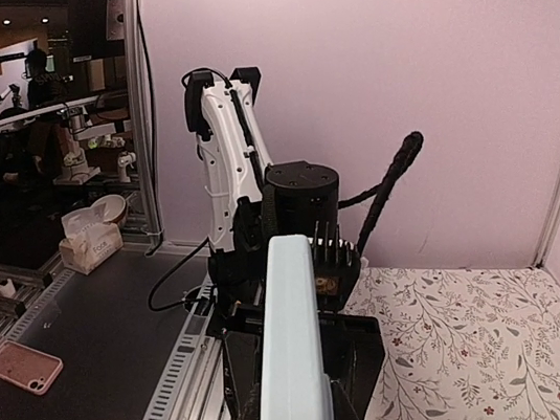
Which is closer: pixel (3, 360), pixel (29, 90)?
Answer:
pixel (3, 360)
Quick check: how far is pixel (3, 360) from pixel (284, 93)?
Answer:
approximately 768 millimeters
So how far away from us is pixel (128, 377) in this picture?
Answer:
approximately 501 millimeters
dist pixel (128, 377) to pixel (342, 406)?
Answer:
approximately 547 millimeters
